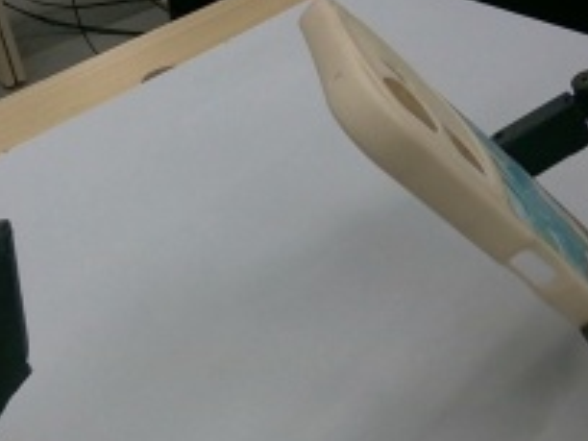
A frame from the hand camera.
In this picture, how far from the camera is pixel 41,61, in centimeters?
179.0 centimeters
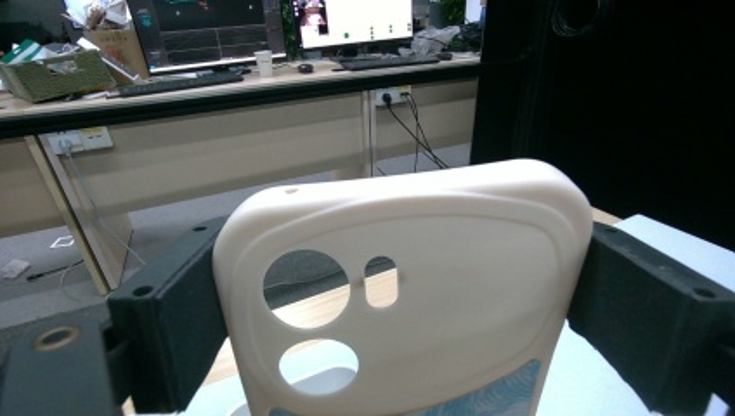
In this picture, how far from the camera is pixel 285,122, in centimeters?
155.5 centimeters
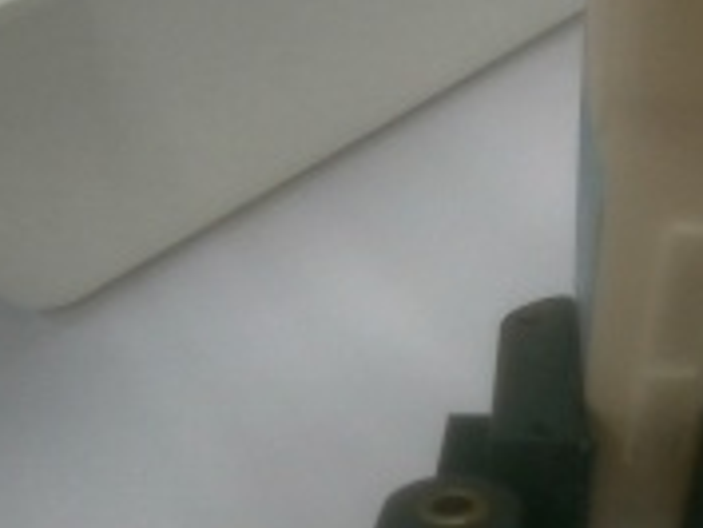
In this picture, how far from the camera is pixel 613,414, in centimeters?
7.7 centimeters
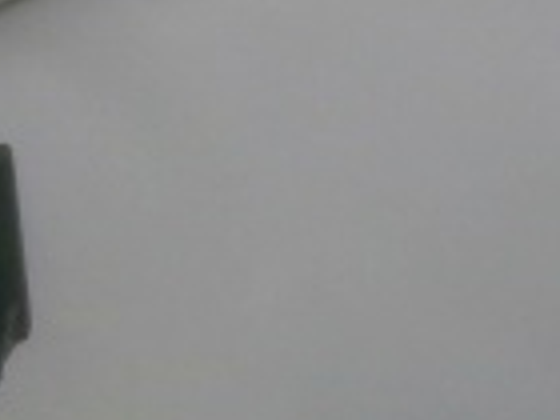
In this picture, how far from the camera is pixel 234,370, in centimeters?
23.4 centimeters
